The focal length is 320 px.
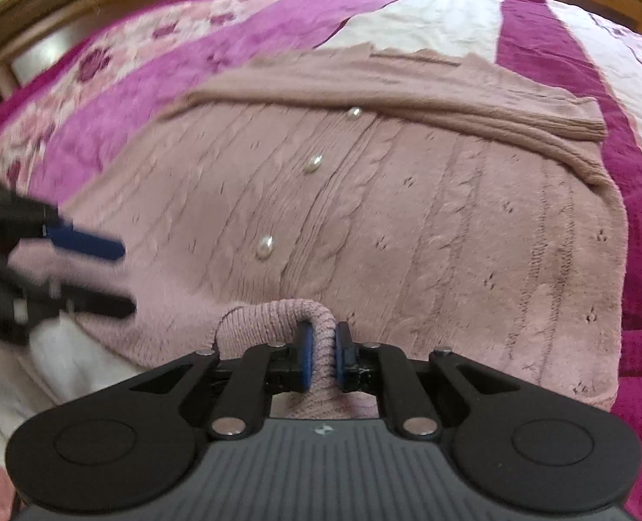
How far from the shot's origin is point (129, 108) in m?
0.413

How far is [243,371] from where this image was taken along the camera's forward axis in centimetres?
8.0

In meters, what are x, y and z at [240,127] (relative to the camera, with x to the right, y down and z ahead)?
(-0.076, -0.123, 0.279)

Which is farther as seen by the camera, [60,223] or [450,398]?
[60,223]

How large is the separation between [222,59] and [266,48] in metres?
0.085

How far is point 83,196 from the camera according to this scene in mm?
260

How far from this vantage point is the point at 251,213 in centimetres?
22.7

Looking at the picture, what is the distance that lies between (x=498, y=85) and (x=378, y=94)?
18.0 centimetres

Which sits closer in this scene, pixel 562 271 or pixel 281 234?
pixel 562 271

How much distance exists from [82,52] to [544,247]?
1.011 metres

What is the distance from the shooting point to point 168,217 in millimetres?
246

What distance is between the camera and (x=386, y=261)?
0.620 feet

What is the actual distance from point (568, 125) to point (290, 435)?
0.917 feet

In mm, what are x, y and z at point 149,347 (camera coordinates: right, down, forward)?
(-103, 53, 170)

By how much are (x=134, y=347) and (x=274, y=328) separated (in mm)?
107

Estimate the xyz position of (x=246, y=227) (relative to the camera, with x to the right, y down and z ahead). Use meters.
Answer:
(-0.053, -0.024, 0.225)

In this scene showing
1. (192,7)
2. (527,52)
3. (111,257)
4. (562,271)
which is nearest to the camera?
(562,271)

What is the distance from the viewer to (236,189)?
24.0 centimetres

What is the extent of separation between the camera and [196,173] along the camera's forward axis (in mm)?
257

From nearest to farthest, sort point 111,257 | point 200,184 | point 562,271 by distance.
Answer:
point 562,271 → point 111,257 → point 200,184

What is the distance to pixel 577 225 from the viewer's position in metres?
0.158

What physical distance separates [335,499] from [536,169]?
0.236 metres

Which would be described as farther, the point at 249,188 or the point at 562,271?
the point at 249,188
